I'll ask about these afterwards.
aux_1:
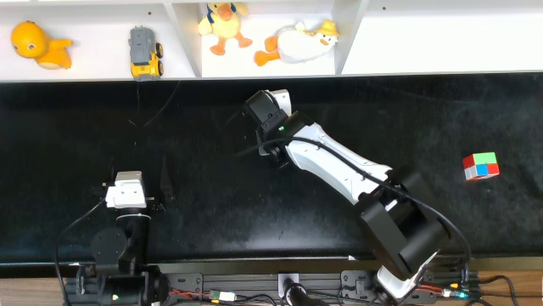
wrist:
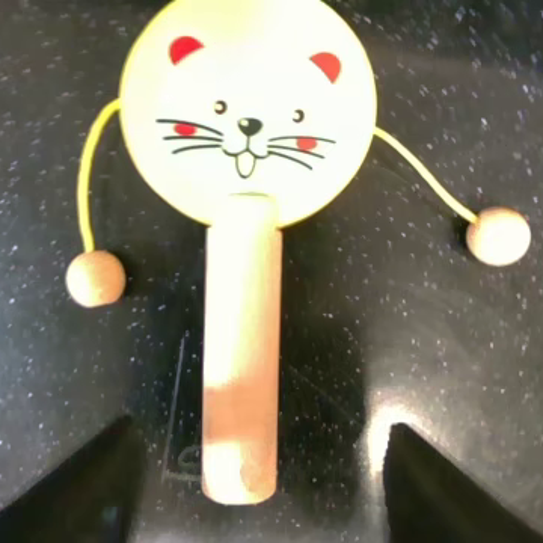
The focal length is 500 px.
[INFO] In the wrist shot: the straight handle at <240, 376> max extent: 0.06 m
